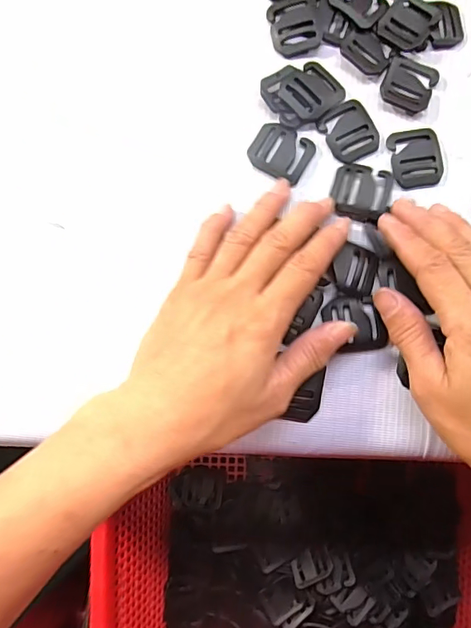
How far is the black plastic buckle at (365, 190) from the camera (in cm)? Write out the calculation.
Edge pixels: (329, 192), (392, 192)
Physical size ≈ 3.7 cm
Size in pixels = 392 − 329 = 63 px
Focal length ≈ 460 px
Distance from the camera = focal length × physical size / size in pixels = 460 × 3.7 / 63 = 27.0 cm
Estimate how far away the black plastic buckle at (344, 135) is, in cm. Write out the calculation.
Edge pixels: (335, 107), (364, 158)
Physical size ≈ 3.5 cm
Size in pixels = √((364 − 335)² + (158 − 107)²) = 59 px
Distance from the camera = focal length × physical size / size in pixels = 460 × 3.5 / 59 = 27.3 cm
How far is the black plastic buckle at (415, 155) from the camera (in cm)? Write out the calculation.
Edge pixels: (410, 130), (422, 188)
Physical size ≈ 3.6 cm
Size in pixels = √((422 − 410)² + (188 − 130)²) = 59 px
Distance from the camera = focal length × physical size / size in pixels = 460 × 3.6 / 59 = 28.1 cm
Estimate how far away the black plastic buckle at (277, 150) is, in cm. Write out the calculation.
Edge pixels: (254, 138), (306, 168)
Physical size ≈ 3.5 cm
Size in pixels = √((306 − 254)² + (168 − 138)²) = 60 px
Distance from the camera = focal length × physical size / size in pixels = 460 × 3.5 / 60 = 26.8 cm
